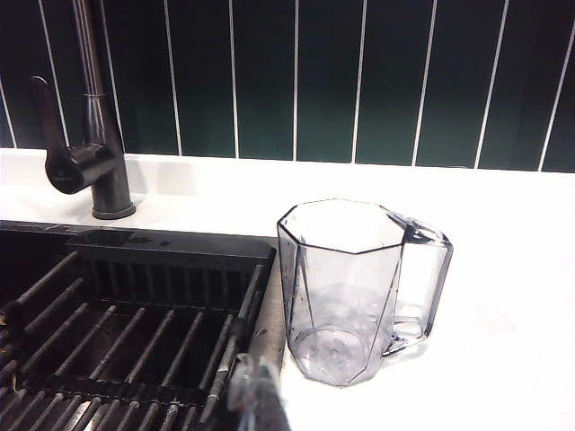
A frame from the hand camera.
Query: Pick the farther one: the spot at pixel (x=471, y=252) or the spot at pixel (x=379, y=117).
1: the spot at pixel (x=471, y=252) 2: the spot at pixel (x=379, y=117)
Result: 2
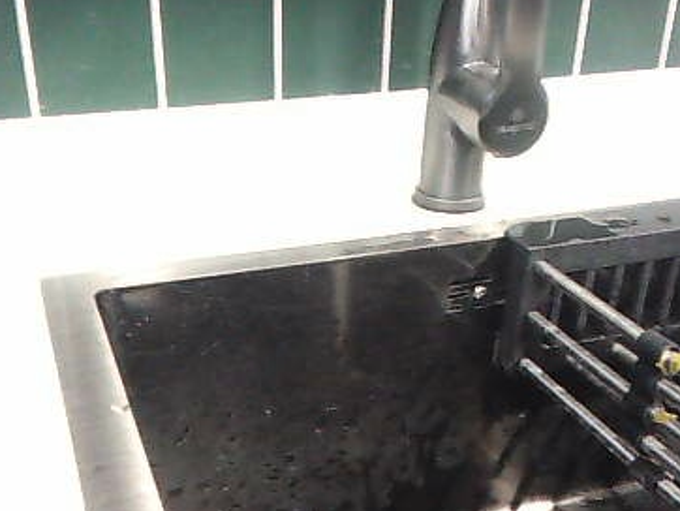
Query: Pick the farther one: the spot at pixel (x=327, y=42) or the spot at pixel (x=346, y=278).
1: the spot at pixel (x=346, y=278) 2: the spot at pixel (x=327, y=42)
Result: 2
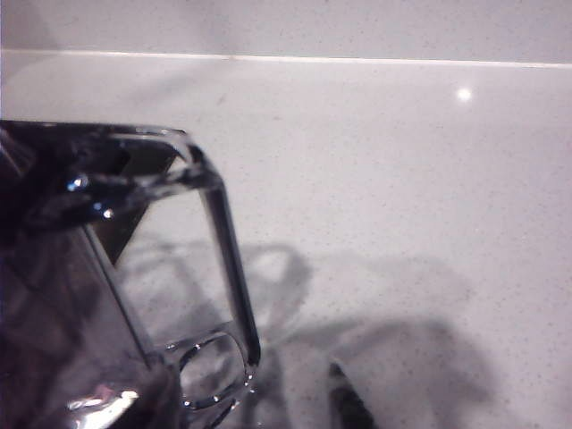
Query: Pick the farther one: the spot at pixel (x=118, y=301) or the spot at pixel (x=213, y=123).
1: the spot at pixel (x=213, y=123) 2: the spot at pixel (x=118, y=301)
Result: 1
